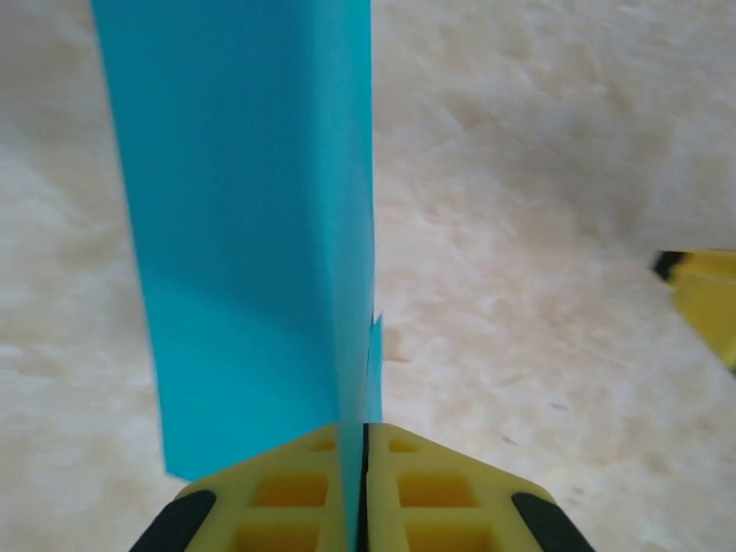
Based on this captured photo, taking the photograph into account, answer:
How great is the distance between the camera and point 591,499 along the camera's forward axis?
14.45 inches

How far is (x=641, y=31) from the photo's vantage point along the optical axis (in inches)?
16.82

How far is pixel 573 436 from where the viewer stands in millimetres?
366

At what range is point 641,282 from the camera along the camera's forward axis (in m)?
0.402

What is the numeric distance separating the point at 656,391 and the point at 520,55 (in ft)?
1.038

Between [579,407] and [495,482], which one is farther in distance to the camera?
[579,407]

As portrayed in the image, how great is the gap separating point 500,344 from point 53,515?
12.18 inches

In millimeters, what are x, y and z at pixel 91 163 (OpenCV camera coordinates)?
(-162, -70, 270)

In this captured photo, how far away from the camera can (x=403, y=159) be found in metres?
0.336

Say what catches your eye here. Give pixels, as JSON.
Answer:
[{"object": "sheet", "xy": [247, 230]}]

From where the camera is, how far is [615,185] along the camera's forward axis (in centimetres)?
40.2

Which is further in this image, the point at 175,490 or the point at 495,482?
the point at 175,490

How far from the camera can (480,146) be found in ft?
1.178

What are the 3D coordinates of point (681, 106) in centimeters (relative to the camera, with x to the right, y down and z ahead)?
(31.4, -17.0, 43.7)

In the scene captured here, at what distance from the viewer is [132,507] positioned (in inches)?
10.36

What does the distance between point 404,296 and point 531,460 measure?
167 millimetres

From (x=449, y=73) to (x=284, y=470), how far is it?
353 millimetres
